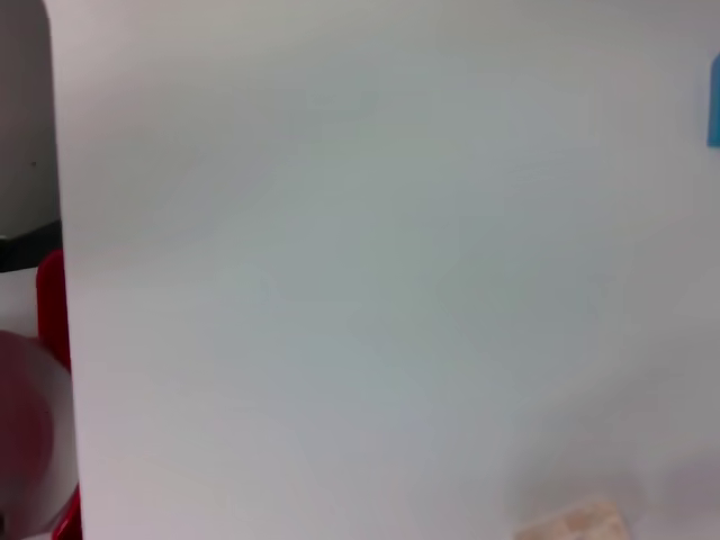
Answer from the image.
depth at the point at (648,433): 22.2 cm
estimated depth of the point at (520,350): 23.0 cm
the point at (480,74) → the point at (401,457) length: 14.1 cm
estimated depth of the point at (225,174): 25.6 cm
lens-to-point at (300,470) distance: 22.9 cm
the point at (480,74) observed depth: 25.4 cm
